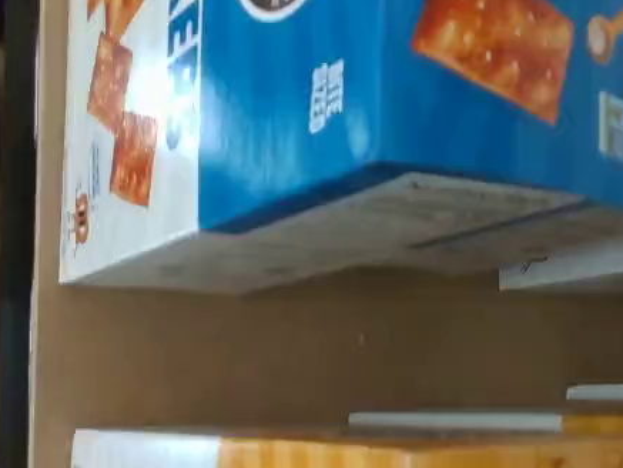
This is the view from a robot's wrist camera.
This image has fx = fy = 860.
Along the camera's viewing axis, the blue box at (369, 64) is sixteen centimetres out.
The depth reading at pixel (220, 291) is thirty-five centimetres.
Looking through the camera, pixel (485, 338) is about forty-three centimetres away.
